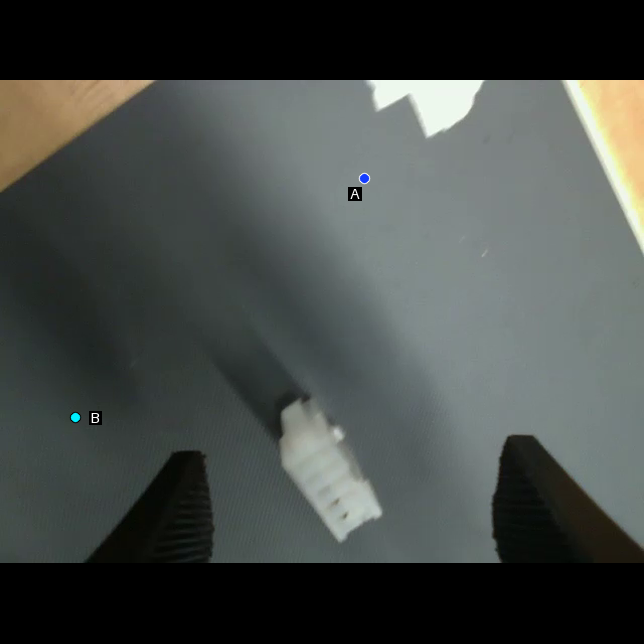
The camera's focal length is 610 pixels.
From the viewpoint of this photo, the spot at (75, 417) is 150 mm away.
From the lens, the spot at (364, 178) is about 144 mm away.
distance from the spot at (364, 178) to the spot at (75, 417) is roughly 90 mm
